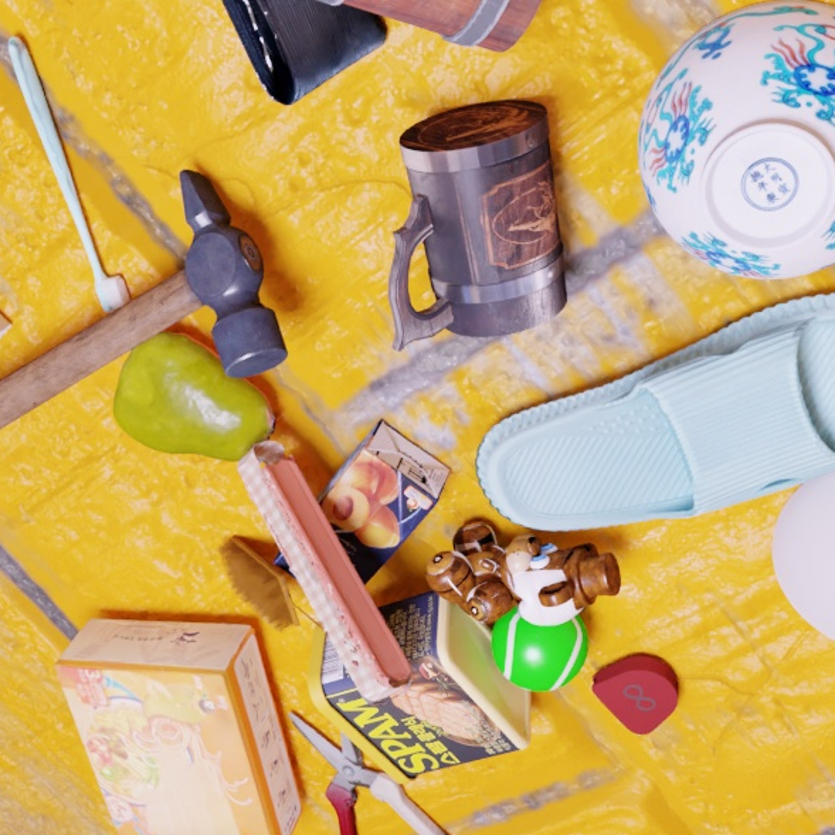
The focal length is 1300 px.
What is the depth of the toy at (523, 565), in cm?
83.8
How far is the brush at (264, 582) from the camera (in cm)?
91.2
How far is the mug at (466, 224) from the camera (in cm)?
71.3
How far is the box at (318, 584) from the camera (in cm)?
83.8
